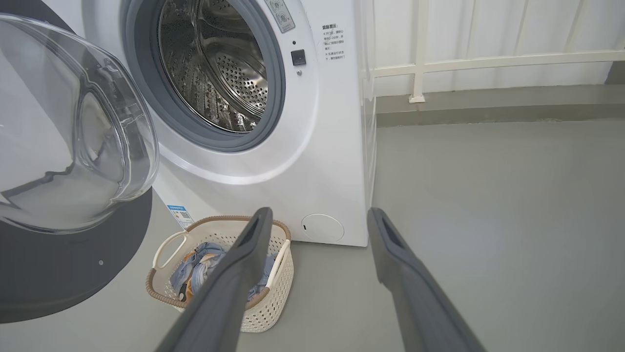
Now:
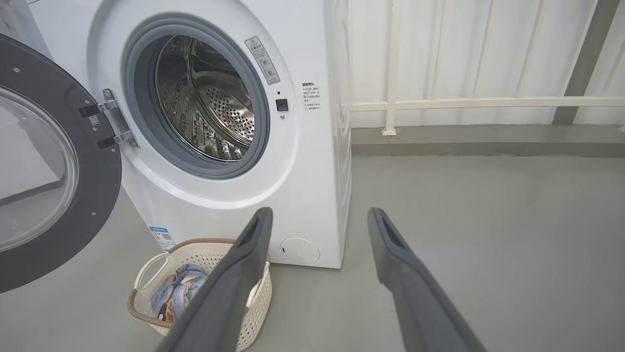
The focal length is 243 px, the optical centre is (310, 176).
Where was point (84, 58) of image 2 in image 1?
[80, 22]
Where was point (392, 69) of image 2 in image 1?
[420, 25]
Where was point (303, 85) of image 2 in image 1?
[324, 28]
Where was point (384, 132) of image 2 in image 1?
[411, 99]
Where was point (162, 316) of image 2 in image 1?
[182, 295]
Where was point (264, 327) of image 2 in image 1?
[287, 307]
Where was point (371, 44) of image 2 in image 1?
out of view
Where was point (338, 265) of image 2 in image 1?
[364, 242]
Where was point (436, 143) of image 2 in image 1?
[471, 109]
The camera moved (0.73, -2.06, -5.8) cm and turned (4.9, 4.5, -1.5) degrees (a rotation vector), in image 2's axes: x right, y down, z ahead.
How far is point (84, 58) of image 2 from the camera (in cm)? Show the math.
Same point in image 1: (80, 22)
Lens distortion: too large to triangulate
Depth by eye ≈ 45.0 cm
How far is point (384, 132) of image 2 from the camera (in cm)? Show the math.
Same point in image 1: (411, 99)
Lens distortion: small
With the camera's turn undone = (411, 99) rotated by (-4.9, -4.5, 1.5) degrees = (389, 125)
Disparity in y = 125 − 132 = -7 px, too small to triangulate
Depth by eye ≈ 121.0 cm
